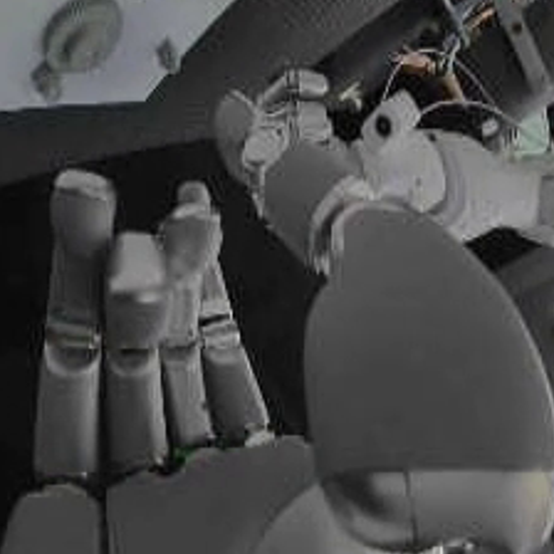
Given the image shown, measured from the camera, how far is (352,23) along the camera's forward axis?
1.945ft

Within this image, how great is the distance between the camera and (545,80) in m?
0.870

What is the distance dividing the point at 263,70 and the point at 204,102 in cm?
12.3

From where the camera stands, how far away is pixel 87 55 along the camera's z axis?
19.3 centimetres

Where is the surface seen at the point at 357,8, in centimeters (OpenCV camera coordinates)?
(15.0, -39.5, 52.4)

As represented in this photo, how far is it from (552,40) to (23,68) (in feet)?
4.985

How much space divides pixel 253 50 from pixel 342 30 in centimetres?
27.1

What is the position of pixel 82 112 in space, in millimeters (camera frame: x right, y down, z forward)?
(-203, -135, 295)

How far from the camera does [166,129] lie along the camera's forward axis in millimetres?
517

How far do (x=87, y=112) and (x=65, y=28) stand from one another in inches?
5.91

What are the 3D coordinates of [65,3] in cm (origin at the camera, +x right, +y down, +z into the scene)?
(-13.8, -14.0, 16.0)

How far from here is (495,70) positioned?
99.6 centimetres

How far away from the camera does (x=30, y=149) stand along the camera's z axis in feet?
0.904

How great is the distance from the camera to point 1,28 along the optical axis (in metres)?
0.136

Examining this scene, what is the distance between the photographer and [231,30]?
354 mm

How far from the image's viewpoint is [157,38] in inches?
10.63
